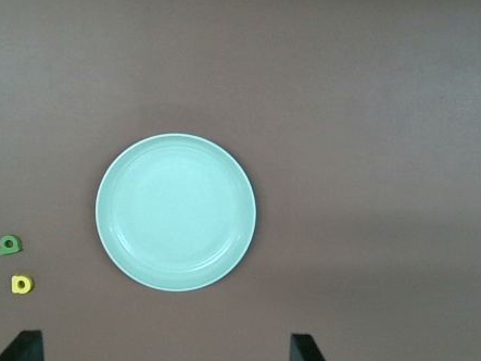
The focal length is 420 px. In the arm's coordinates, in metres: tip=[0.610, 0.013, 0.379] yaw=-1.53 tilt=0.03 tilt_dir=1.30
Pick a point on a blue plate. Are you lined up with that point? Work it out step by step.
Blue plate: at (175, 198)
Going straight down, the gripper lands at: (195, 205)
Offset right in the image ≈ -0.026 m
Offset up in the image ≈ 0.009 m
Image right, in the arm's axes = (cos(yaw), sin(yaw)) = (cos(-1.53), sin(-1.53)) = (0.041, -0.999)
Image up, in the arm's axes = (-sin(yaw), cos(yaw)) = (0.999, 0.041)
Move = offset right * image right + offset up * image up = -0.026 * (0.041, -0.999) + 0.009 * (0.999, 0.041) = (0.008, 0.026) m
Target = tip + move = (0.610, 0.013) + (0.008, 0.026) = (0.618, 0.039) m
Distance to move = sqrt(0.008^2 + 0.026^2) = 0.027 m
Lined up (within 0.02 m)? 0.027 >= 0.02, so no
